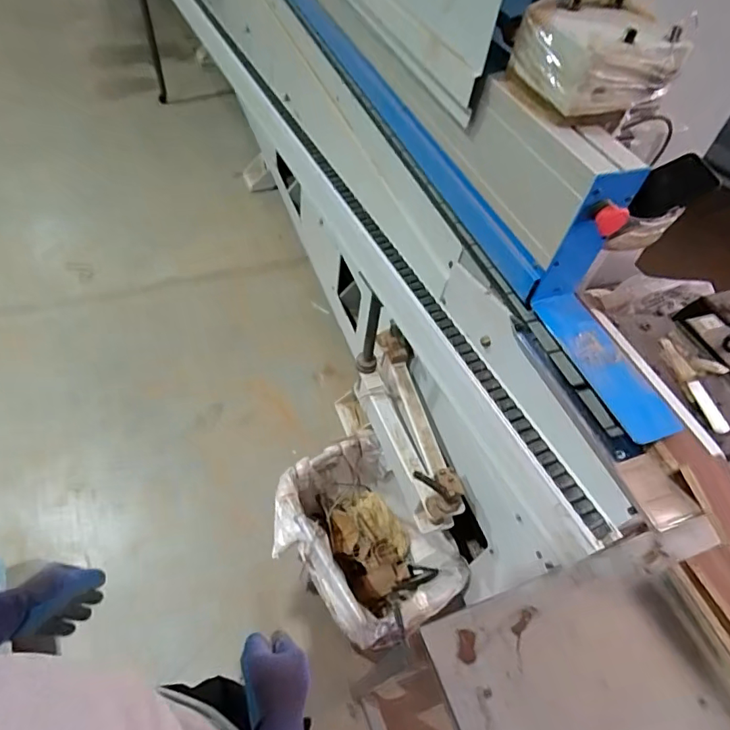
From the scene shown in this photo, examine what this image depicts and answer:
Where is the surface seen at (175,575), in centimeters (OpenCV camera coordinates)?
(-53.6, 59.3, 133.3)

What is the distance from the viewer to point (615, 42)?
0.613 m

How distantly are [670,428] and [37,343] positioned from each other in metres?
2.073

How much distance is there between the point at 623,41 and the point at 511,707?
830 millimetres

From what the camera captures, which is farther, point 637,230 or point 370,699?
point 370,699

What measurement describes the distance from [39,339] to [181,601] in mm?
1233

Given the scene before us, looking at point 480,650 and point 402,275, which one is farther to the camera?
point 402,275

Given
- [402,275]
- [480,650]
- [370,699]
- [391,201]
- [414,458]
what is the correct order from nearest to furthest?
[480,650], [402,275], [414,458], [370,699], [391,201]

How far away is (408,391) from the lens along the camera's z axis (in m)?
1.163

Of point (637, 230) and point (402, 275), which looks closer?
point (637, 230)

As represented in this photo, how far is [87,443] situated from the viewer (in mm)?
1633

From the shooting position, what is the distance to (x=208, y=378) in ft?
5.911

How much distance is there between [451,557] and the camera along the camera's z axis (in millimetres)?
1246

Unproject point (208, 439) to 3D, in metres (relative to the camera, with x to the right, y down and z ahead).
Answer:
(-0.553, 0.264, 1.683)

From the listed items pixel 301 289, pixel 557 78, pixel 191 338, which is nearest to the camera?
pixel 557 78

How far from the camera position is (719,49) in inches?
36.37

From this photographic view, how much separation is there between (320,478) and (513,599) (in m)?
0.787

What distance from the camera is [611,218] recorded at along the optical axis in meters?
0.640

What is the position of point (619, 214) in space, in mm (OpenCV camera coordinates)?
(321, -190, 635)

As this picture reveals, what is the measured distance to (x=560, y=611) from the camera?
25.43 inches

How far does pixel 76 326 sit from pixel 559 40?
6.214ft

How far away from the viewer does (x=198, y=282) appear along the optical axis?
6.569 feet

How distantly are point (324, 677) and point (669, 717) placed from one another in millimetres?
885
